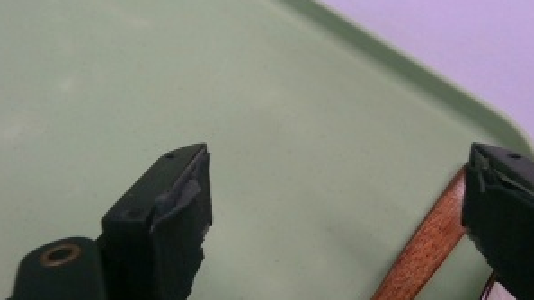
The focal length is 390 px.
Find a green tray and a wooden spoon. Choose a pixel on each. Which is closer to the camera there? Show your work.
Green tray: pixel (121, 47), depth ≈ 19.9 cm
Wooden spoon: pixel (439, 232), depth ≈ 15.1 cm
Comparison: 15.1 < 19.9
Closer to the camera: wooden spoon
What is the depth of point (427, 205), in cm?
15.9
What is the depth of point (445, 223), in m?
0.152
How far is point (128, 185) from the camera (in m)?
0.167
